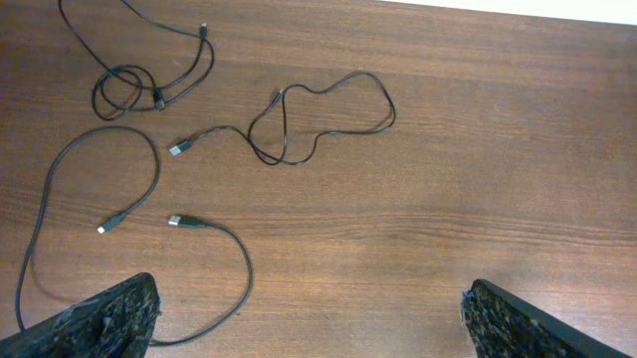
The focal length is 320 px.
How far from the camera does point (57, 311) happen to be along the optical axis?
0.403 metres

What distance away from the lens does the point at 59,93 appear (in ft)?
1.558

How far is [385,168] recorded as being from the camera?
0.494 m

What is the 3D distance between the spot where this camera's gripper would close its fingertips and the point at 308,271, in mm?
362

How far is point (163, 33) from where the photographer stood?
517mm

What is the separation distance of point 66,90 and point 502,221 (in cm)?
68.5

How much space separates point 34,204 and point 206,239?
236mm

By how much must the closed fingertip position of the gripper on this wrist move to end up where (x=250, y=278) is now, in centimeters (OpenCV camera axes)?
(-9.2, 10.0, 34.0)

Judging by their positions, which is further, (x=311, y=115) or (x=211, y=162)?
(x=311, y=115)

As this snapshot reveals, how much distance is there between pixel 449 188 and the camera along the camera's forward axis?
19.52 inches

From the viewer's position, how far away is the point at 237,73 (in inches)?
20.12

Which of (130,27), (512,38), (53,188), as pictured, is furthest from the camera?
(512,38)

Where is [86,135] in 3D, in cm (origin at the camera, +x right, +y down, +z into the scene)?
(-33.7, -6.4, 46.2)

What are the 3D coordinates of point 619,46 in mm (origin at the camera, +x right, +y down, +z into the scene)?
(562, -250, 601)

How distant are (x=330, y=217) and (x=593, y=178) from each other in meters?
0.441

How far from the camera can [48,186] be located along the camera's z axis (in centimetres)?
44.0

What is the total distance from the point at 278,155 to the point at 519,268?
39.4cm

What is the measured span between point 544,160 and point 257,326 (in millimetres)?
513

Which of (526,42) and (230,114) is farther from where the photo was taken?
(526,42)

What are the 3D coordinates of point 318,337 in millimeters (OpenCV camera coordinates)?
(-2, 209, 425)

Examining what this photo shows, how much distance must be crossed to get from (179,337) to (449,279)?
372mm

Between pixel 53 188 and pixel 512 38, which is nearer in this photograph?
pixel 53 188

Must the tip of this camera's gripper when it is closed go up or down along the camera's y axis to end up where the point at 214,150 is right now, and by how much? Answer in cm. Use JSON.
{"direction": "up", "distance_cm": 7.6}

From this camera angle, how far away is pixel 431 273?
0.460m

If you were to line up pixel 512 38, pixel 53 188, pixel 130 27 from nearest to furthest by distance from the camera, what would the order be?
pixel 53 188 < pixel 130 27 < pixel 512 38

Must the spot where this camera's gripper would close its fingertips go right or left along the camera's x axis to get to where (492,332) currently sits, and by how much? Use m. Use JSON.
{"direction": "right", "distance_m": 0.047}

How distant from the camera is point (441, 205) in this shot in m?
0.487
